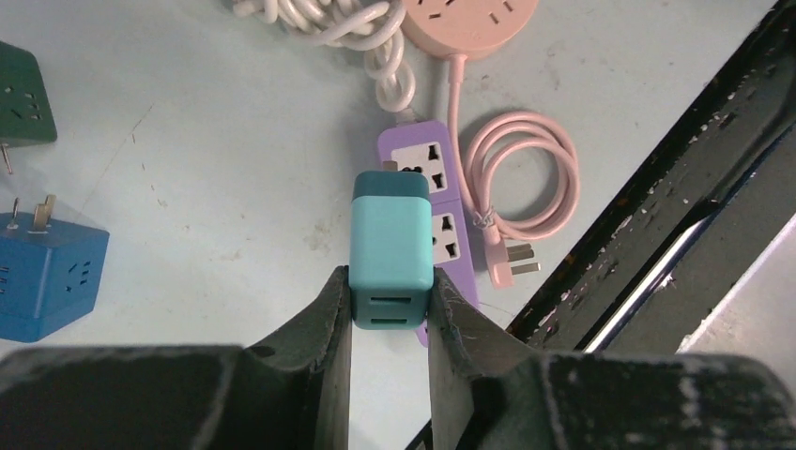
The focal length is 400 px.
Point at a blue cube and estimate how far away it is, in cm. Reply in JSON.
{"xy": [53, 258], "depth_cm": 22.7}
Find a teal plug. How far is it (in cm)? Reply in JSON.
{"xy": [390, 266], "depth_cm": 12.2}
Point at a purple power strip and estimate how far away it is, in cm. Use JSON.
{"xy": [416, 145], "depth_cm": 27.0}
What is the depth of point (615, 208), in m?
0.331
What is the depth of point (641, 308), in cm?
33.8
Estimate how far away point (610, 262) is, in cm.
33.3
